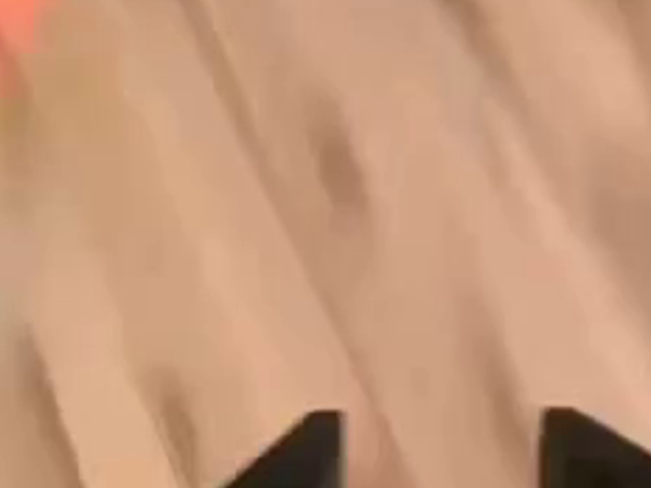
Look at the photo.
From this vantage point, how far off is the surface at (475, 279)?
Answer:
30.9 centimetres
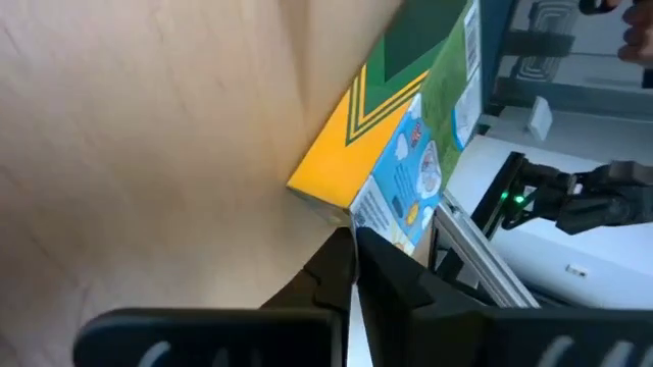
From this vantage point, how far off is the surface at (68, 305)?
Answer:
7.7 centimetres
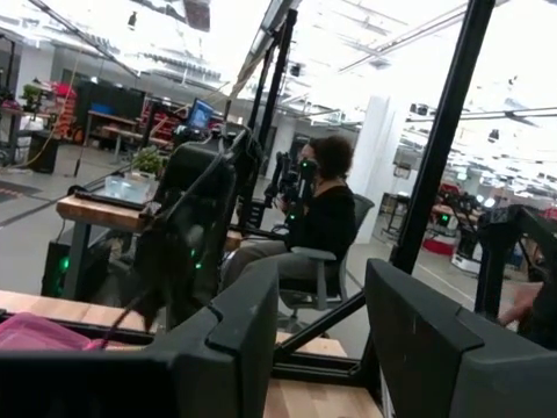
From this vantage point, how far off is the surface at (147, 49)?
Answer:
508.6 centimetres
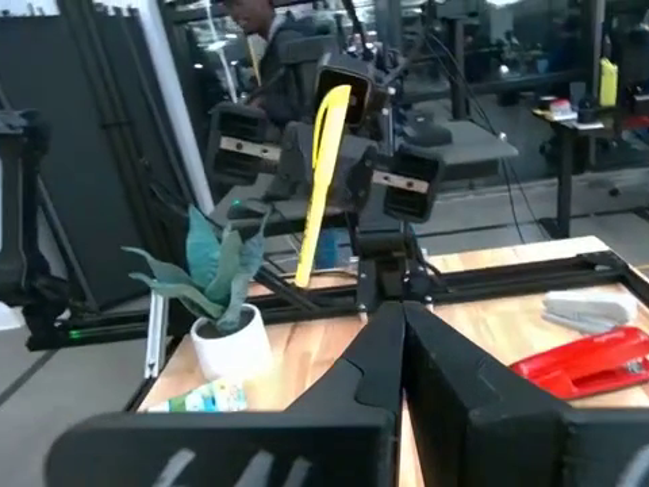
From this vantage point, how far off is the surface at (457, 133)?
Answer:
122.9 centimetres
